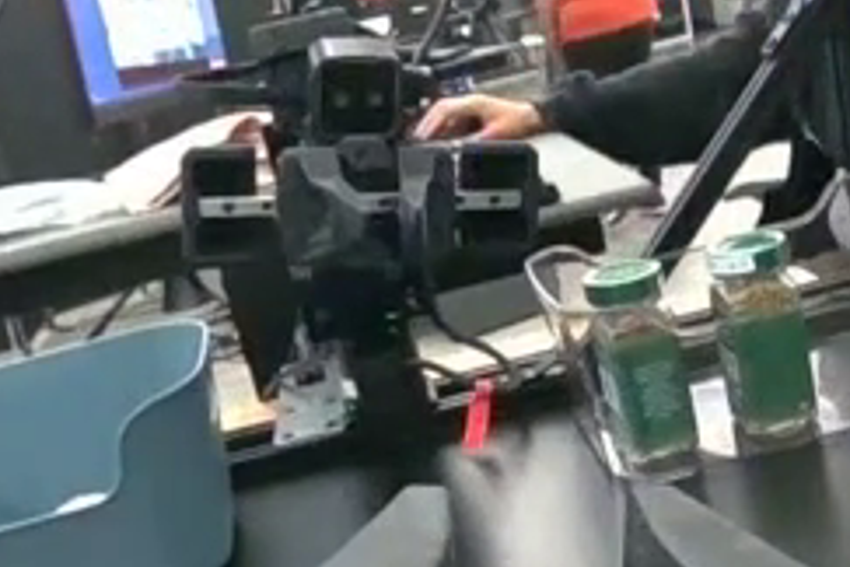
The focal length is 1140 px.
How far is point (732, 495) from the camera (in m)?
0.590
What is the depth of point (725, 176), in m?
0.758
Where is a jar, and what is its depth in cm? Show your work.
Pixel: (631, 327)
Edges: (599, 377), (682, 361)
Size in pixels = sqrt((682 - 599)^2 + (377 - 361)^2) = 85 px
Actual size ≈ 4.7 cm
Depth = focal length * actual size / size in pixels = 1140 * 4.7 / 85 = 63.0 cm
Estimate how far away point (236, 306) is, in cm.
109.7
